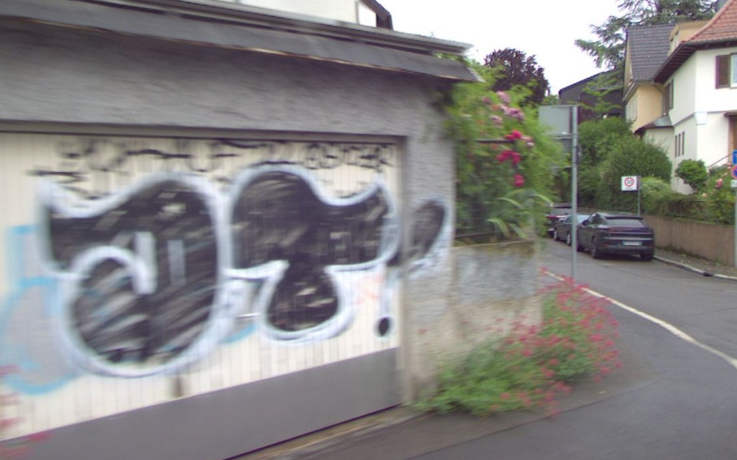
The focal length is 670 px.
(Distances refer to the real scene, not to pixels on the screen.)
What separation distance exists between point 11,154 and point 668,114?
40368 mm

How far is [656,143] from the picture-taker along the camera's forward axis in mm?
32059

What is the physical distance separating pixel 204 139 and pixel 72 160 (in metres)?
0.94

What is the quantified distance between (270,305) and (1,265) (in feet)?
6.25

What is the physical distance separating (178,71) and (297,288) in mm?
1737

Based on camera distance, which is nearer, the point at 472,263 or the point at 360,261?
the point at 360,261

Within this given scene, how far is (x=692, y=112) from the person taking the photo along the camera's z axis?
112ft

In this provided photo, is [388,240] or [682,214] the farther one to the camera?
[682,214]

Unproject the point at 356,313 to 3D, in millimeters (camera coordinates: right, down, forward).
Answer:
(-111, 652, 5429)

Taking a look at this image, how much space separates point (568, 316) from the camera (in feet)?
23.7

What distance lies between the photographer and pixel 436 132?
19.2 feet

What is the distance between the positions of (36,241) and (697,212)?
26.3 metres

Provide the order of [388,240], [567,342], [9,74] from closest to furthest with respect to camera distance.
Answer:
[9,74]
[388,240]
[567,342]

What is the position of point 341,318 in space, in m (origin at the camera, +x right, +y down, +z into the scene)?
(-0.22, 0.67, 5.25)

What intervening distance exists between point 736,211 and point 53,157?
23.2 meters

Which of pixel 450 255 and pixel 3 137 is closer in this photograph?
pixel 3 137

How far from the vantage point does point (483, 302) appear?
641 cm

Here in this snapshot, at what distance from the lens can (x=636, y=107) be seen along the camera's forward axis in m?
46.1

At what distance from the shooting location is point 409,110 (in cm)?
561

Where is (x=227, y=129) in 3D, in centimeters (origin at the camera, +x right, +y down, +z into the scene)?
(-97, -66, 449)

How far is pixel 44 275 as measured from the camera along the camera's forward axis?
11.8 ft

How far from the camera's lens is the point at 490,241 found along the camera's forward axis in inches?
256

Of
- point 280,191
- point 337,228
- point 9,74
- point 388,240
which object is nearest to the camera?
point 9,74
